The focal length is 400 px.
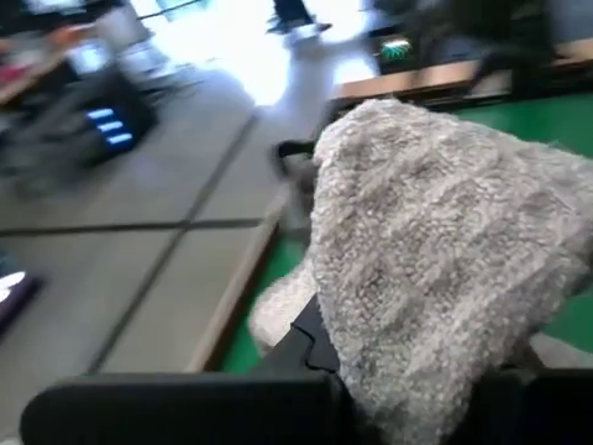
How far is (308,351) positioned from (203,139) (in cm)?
317.5

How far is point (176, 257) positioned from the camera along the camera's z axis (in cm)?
215.5

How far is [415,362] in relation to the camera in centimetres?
5.9

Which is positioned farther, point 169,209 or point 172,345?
point 169,209

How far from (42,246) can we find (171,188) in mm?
973

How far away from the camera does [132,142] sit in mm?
3442

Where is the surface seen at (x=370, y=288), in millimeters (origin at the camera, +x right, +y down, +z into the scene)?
(12, 11, 64)

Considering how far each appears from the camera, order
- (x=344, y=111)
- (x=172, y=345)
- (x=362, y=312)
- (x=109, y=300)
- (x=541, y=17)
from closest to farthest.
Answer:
(x=362, y=312) → (x=541, y=17) → (x=344, y=111) → (x=172, y=345) → (x=109, y=300)

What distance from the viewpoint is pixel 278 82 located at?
3.38 m

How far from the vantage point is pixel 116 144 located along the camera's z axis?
3443 mm

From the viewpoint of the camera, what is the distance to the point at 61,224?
115.60 inches

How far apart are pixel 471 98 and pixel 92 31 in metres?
3.67

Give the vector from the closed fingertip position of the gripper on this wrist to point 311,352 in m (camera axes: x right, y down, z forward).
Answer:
(-0.013, 0.001, -0.045)

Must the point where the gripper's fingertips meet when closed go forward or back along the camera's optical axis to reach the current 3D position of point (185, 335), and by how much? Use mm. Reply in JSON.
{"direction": "forward", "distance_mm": 1617}

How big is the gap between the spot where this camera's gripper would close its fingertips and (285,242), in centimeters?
54.5

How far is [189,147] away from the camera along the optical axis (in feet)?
10.07

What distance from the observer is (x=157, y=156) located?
124.44 inches

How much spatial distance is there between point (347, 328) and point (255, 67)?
4098mm

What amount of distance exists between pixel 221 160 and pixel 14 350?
1.57 m

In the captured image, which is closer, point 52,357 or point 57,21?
point 52,357

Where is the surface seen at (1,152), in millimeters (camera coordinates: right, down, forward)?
(-2339, -555, 3281)

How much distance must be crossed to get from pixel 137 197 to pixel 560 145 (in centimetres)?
267.7

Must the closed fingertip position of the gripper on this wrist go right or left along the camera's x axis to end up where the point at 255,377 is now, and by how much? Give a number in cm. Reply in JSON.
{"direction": "left", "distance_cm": 2.0}

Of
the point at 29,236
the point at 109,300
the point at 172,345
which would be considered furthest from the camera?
the point at 29,236

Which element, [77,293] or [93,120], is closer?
[77,293]

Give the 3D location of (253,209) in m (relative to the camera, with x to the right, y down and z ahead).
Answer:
(-0.229, -0.071, 2.201)

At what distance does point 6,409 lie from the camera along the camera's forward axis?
182.5 cm
